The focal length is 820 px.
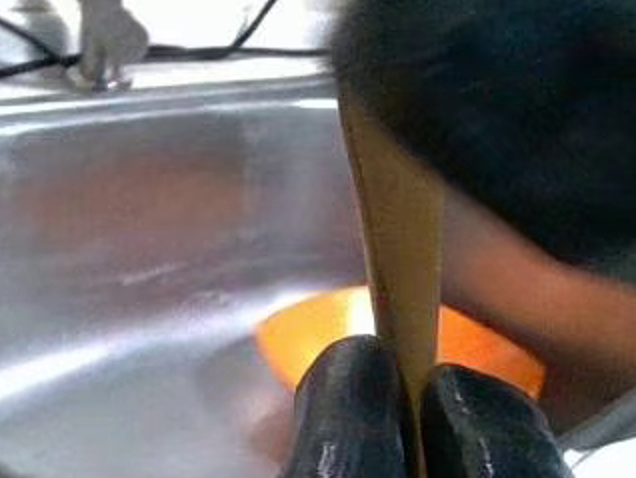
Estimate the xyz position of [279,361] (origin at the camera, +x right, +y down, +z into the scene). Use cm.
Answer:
(-2.5, 8.0, 52.5)

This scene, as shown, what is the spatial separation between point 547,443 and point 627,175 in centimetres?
2.6

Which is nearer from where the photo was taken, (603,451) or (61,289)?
(603,451)

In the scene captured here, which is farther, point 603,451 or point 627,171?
point 603,451

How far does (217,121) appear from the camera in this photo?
580 millimetres

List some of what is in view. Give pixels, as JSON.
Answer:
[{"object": "stick", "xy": [391, 233]}]

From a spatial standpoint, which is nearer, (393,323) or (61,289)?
(393,323)

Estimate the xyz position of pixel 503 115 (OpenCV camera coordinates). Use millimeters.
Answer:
(15, -10, 65)

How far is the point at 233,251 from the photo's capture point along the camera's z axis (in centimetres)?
62.9

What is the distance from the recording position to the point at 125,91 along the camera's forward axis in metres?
0.56

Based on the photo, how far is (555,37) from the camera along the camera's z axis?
64mm

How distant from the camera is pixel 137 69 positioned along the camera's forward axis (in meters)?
0.62

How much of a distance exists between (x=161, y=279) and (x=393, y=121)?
1.751ft

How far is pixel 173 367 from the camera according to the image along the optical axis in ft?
1.84

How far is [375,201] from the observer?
9.8 centimetres

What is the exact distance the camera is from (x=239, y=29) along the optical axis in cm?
69.7

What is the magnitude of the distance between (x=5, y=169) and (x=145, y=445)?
0.18 meters
